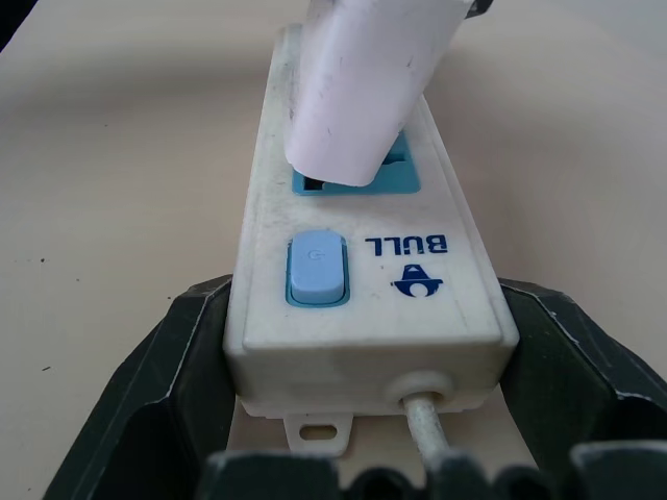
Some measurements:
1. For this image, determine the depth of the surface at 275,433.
10.1 centimeters from the camera.
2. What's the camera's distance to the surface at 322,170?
9.0 centimeters.
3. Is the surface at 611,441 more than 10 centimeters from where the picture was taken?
no
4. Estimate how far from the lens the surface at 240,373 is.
The depth is 7.7 centimeters.
